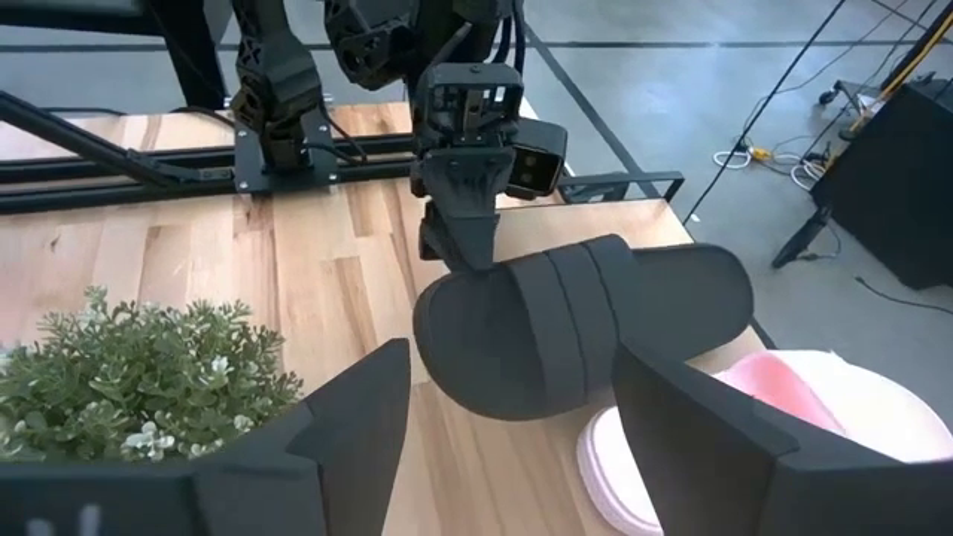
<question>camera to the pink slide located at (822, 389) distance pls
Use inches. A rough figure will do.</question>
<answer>11</answer>
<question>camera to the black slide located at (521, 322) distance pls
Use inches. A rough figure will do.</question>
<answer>12</answer>
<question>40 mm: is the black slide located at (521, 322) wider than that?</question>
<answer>Yes.</answer>
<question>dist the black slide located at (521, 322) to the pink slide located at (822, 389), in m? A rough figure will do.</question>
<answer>0.19</answer>
